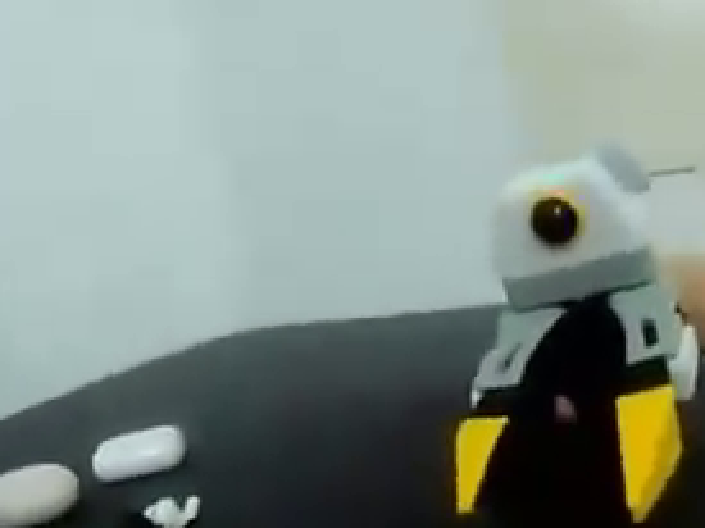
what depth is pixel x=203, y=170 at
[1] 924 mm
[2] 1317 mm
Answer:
1
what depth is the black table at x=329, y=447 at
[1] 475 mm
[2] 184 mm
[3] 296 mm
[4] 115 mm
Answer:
3
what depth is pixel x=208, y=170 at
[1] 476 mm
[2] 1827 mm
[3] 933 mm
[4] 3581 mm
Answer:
3
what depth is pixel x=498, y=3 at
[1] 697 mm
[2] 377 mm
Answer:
1
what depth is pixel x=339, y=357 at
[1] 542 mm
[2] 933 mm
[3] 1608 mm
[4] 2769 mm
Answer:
1
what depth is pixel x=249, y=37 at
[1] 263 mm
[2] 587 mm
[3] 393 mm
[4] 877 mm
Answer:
4
